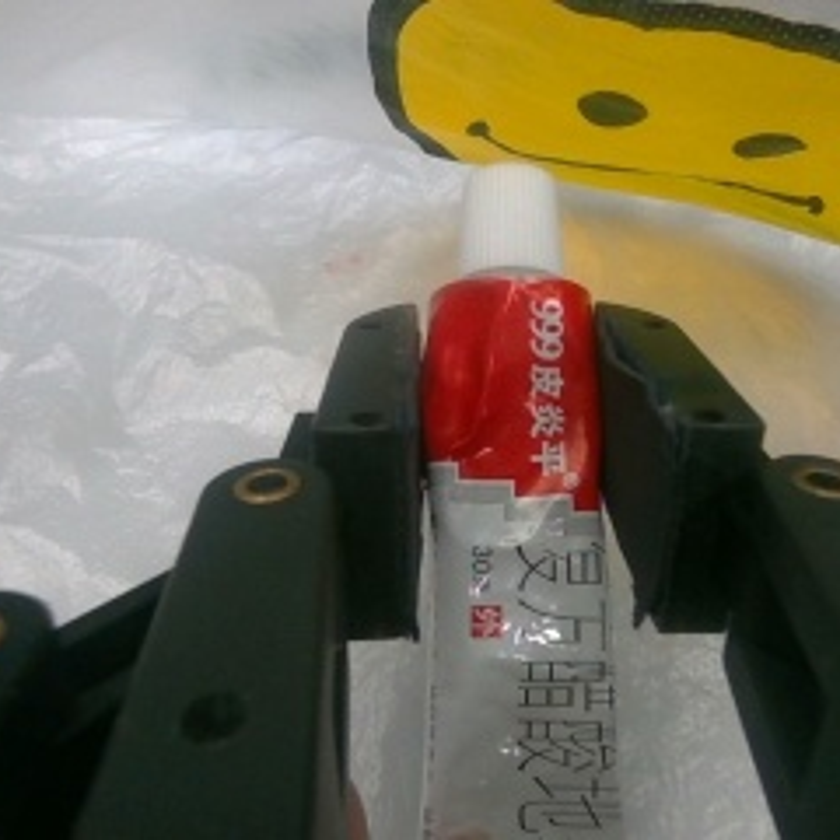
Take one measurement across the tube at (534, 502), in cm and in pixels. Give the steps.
Physical size ~ 2.0 cm
Edges: (432, 502), (596, 502)
Apparent size = 596 - 432 = 164 px
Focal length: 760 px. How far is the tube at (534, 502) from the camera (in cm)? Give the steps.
Depth = focal length * physical size / apparent size = 760 * 2.0 / 164 = 9.3 cm
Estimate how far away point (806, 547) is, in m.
0.063
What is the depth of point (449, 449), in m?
0.094
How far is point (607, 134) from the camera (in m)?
0.140
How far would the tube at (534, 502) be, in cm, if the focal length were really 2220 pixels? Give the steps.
Depth = focal length * physical size / apparent size = 2220 * 2.0 / 164 = 27.1 cm
